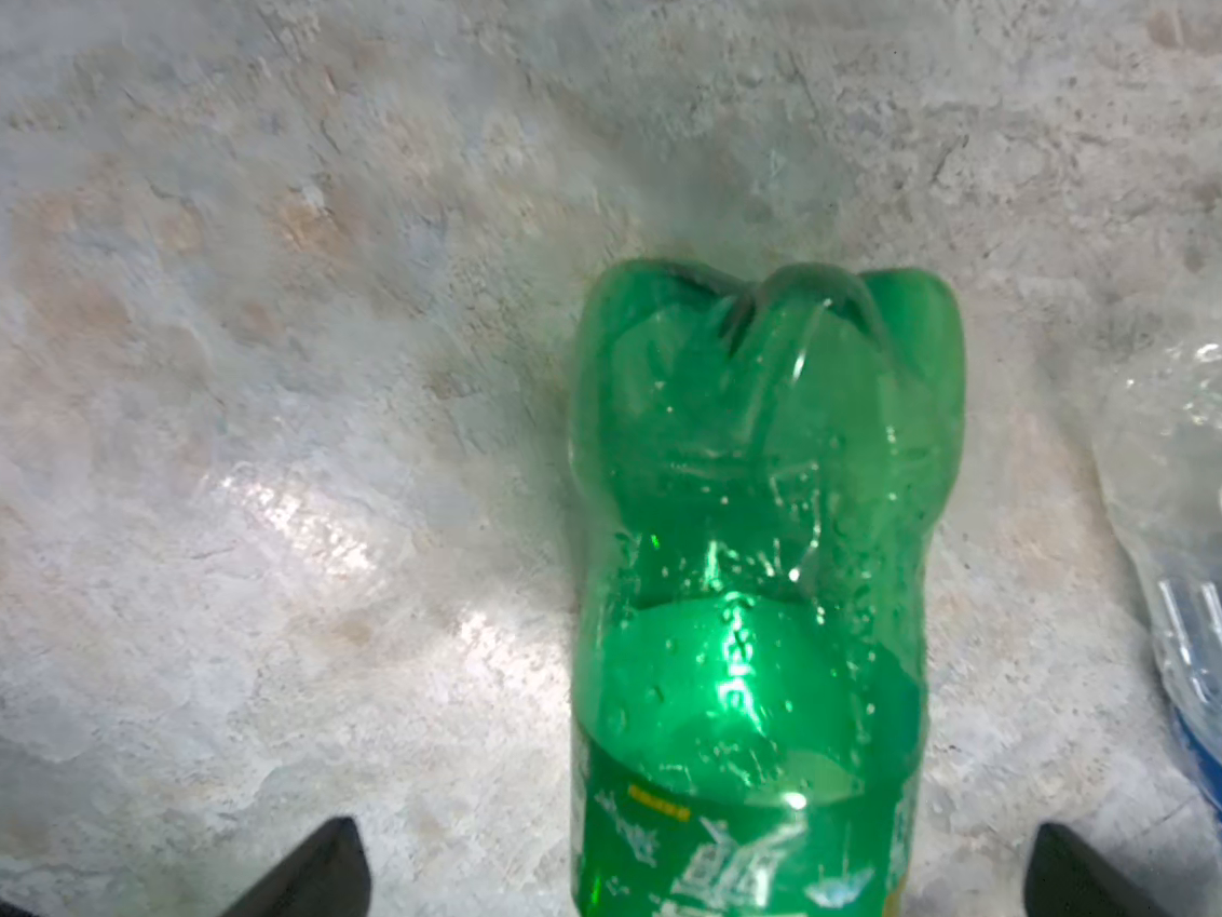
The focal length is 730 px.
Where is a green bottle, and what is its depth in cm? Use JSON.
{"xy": [749, 610], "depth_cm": 9.9}
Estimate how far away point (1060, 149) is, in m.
0.154
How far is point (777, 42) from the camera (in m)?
0.140
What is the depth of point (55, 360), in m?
0.128
